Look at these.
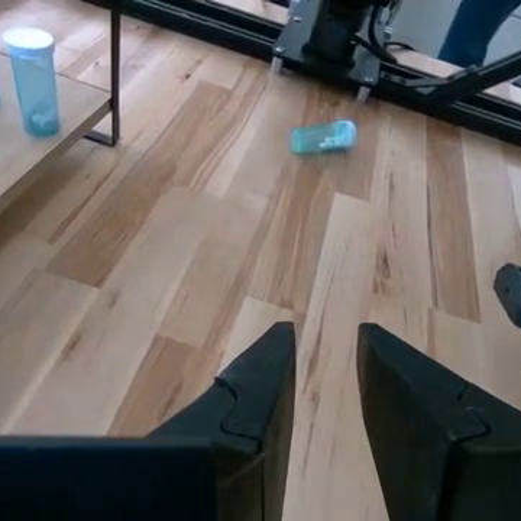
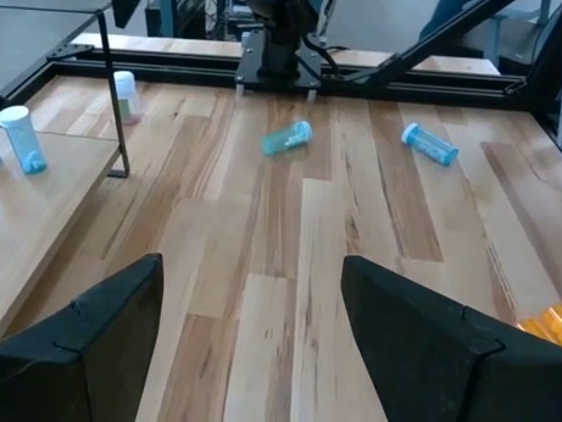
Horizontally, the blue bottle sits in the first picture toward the left.
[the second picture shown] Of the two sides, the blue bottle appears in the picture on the right.
